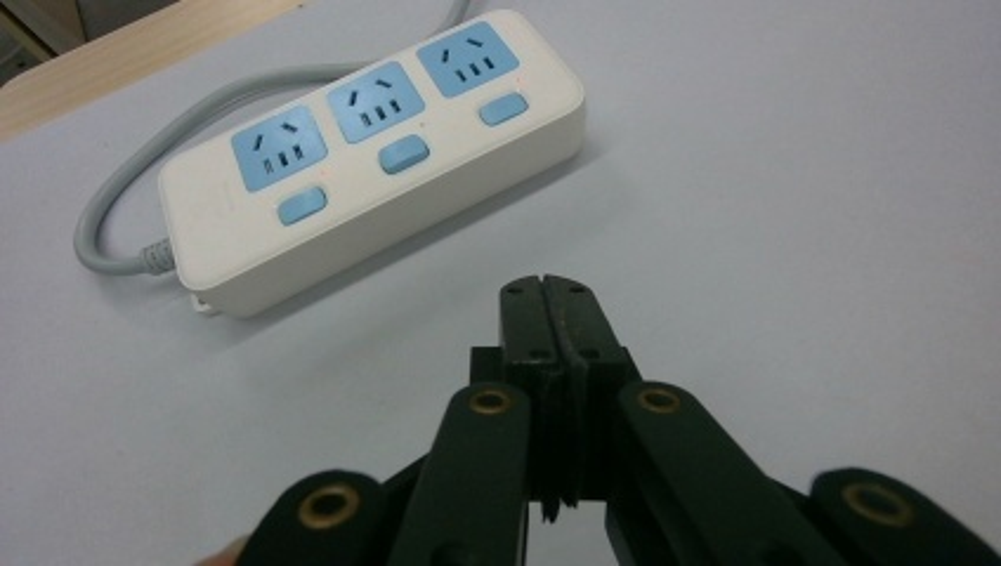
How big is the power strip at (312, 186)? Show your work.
Real span ≈ 16.4 cm
Endpoints: (176, 254), (563, 62)
Apparent span = √((563 - 176)² + (254 - 62)²) = 432 px
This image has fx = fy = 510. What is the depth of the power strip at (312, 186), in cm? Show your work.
Distance = focal length · real span / apparent span = 510 · 16.4 / 432 = 19.4 cm
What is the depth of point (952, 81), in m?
0.215
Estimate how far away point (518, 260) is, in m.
0.201
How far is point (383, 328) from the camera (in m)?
0.195
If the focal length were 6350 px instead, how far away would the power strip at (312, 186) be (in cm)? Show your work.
Distance = focal length · real span / apparent span = 6350 · 16.4 / 432 = 241.1 cm
